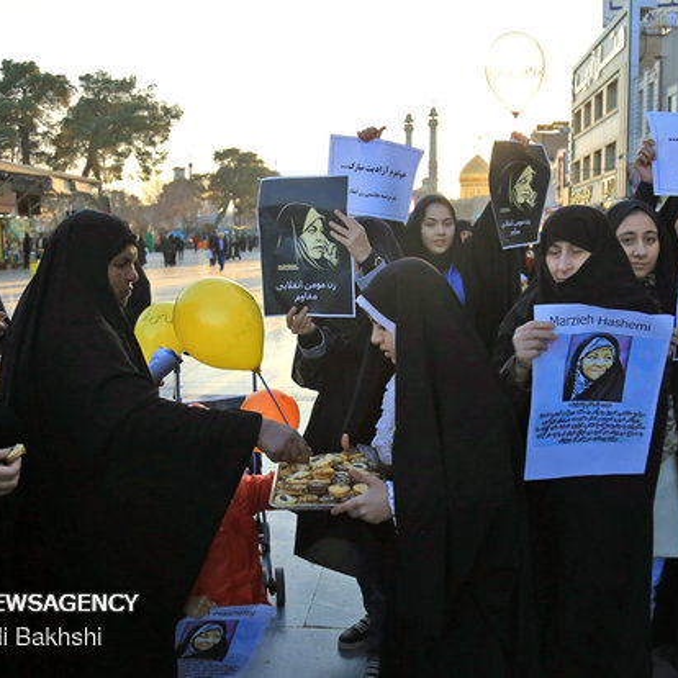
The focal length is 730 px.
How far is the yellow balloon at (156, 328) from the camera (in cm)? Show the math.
Edge pixels: (168, 301), (178, 355)
Actual size: about 30.6 cm
Apparent size = sqrt((178 - 168)^2 + (355 - 301)^2) = 55 px
Depth = focal length * actual size / apparent size = 730 * 30.6 / 55 = 406.1 cm
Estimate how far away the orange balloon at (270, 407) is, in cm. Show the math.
Edge pixels: (244, 400), (300, 421)
Actual size: about 32.7 cm
Apparent size = sqrt((300 - 244)^2 + (421 - 400)^2) = 60 px
Depth = focal length * actual size / apparent size = 730 * 32.7 / 60 = 397.9 cm
